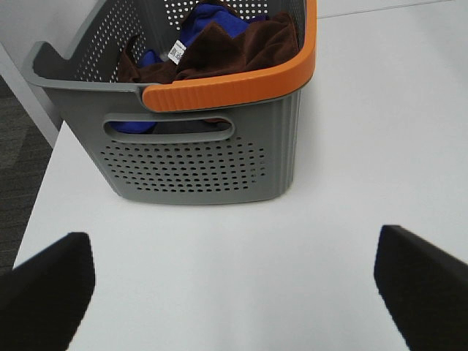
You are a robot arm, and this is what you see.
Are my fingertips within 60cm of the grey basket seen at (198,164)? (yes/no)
Yes
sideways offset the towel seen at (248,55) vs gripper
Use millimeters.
28mm to the right
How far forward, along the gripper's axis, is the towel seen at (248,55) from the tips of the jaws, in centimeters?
40.3cm
